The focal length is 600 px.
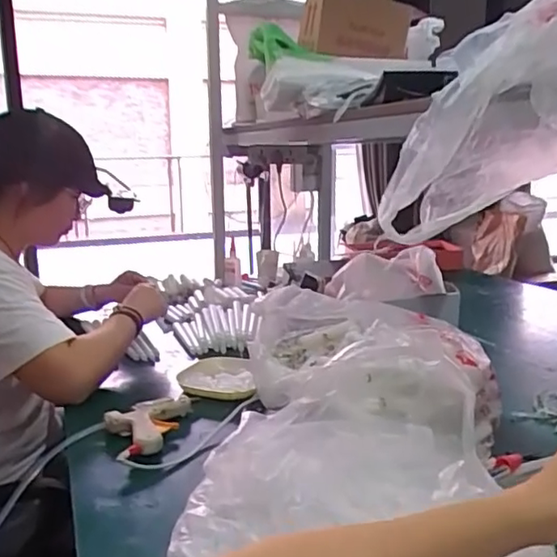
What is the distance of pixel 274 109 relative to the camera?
1203mm

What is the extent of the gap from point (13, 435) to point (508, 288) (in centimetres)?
119.9

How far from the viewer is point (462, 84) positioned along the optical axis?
586mm

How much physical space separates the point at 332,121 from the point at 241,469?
2.119ft

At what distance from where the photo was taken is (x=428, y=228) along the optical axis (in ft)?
1.941

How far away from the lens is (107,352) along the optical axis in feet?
3.200

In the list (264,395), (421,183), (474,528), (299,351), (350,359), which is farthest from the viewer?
(299,351)

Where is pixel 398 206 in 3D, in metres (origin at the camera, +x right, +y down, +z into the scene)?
(0.122, -0.074, 0.609)

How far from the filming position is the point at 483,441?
29.02 inches

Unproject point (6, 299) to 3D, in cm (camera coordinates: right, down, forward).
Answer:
(-42.2, 3.3, 92.8)

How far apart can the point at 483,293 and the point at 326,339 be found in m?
0.792

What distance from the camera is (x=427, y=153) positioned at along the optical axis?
630mm

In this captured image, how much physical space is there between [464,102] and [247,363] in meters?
0.611

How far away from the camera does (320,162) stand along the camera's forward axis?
175.5 centimetres

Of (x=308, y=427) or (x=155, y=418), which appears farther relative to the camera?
(x=155, y=418)

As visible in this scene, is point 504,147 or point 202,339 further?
point 202,339

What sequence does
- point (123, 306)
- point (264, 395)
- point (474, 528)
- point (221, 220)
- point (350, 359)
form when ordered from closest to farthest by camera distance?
point (474, 528) → point (350, 359) → point (264, 395) → point (123, 306) → point (221, 220)

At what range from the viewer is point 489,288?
5.204 feet

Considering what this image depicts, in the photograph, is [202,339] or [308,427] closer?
[308,427]

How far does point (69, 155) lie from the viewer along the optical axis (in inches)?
43.85

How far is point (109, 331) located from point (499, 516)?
2.537 ft

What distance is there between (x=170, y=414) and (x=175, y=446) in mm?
69

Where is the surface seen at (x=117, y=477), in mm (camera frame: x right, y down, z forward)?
(-190, 235, 706)
